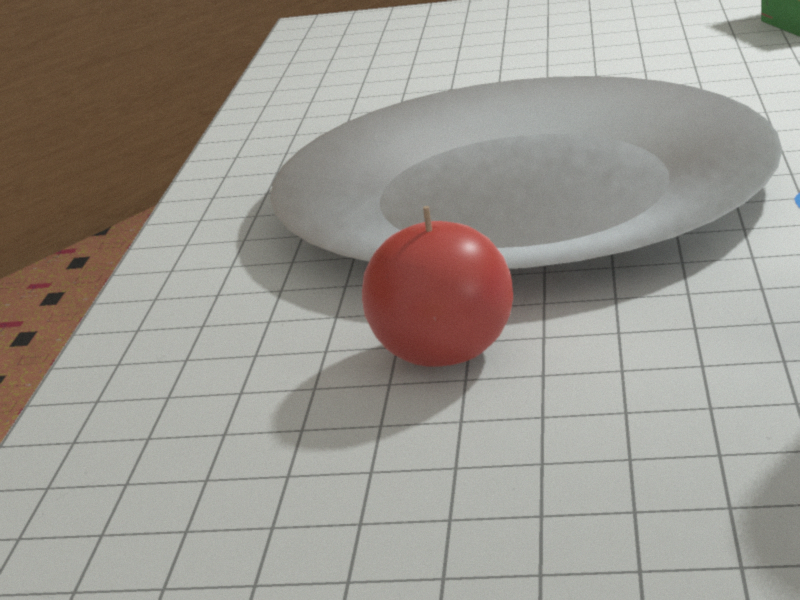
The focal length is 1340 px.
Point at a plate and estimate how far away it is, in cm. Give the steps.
Pixel: (532, 167)
Edges: (272, 204), (779, 141)
Apparent size = √((779 − 272)² + (204 − 141)²) = 511 px
True size ≈ 25.7 cm
Distance from the camera = focal length × true size / apparent size = 1340 × 25.7 / 511 = 67.4 cm
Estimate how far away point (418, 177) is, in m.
0.733
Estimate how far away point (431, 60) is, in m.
0.938
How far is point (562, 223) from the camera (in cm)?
65.5
